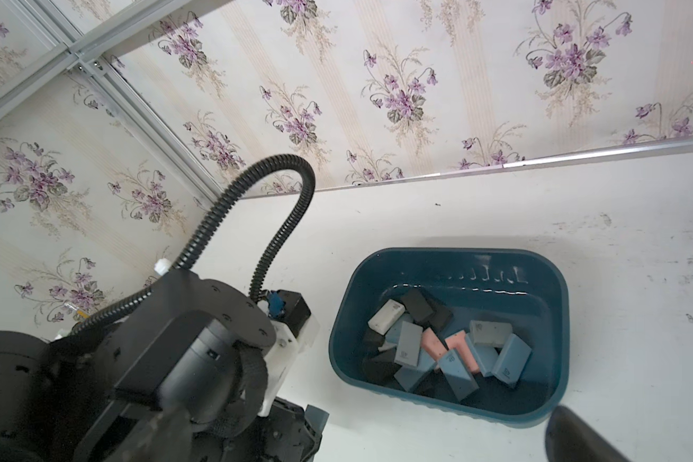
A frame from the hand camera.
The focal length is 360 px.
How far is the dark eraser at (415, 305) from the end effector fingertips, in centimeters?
36.1 centimeters
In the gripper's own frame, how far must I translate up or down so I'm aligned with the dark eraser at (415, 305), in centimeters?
19.8 centimeters down
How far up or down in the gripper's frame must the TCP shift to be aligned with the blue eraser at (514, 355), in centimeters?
18.9 centimeters down
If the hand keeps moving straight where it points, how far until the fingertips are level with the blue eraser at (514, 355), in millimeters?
209 millimeters
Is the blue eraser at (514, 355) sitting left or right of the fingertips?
right
